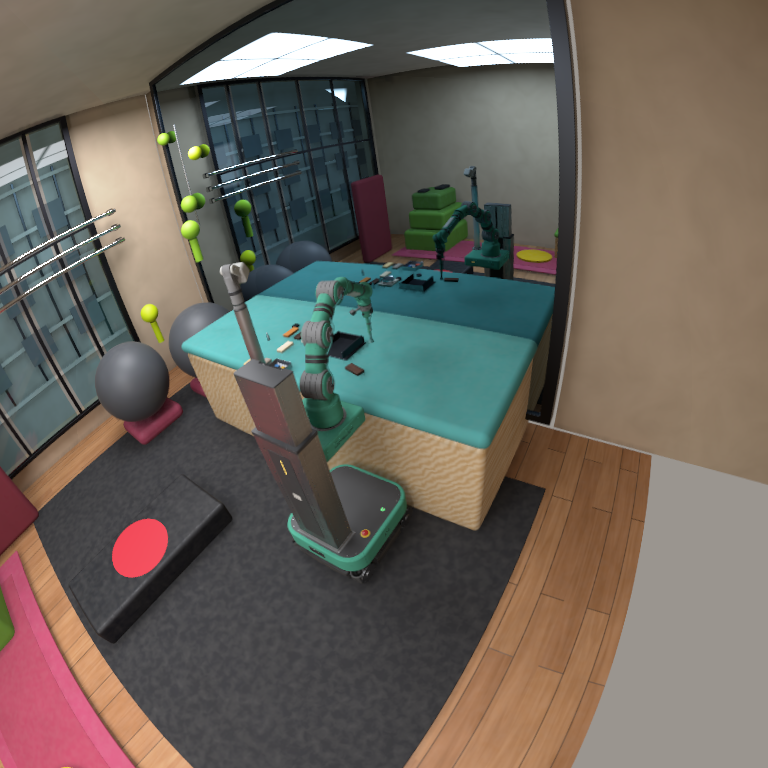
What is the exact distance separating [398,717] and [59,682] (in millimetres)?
1992

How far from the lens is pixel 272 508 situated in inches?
91.71

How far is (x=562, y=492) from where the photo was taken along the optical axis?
7.023ft

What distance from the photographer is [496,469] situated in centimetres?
197.5

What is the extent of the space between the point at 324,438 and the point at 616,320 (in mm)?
1690

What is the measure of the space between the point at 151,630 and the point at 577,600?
7.576ft

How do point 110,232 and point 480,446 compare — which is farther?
point 110,232

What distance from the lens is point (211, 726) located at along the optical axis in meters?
1.226

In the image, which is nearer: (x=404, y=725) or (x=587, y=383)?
(x=404, y=725)

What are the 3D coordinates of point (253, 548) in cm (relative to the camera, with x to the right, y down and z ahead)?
(-77.2, 97.3, 209.4)

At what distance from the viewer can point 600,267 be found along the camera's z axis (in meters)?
1.811

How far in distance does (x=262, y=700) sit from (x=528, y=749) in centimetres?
121.8

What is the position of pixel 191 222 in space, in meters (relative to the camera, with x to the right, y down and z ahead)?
(-1.538, -1.291, 2.693)

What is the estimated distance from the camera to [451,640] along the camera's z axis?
1.549 meters

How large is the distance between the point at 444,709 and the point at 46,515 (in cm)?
334.6

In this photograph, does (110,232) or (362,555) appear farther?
(110,232)

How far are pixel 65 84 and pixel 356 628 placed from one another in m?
3.894

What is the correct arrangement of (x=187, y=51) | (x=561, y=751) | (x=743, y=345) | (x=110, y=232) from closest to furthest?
(x=561, y=751) < (x=743, y=345) < (x=187, y=51) < (x=110, y=232)

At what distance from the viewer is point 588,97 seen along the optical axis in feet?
4.350

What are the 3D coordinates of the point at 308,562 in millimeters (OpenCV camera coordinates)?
(-419, 990, 1995)

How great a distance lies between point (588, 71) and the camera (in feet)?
4.073

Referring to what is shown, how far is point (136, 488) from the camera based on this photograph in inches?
100.79

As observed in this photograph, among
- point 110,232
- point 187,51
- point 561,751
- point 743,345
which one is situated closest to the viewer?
point 561,751
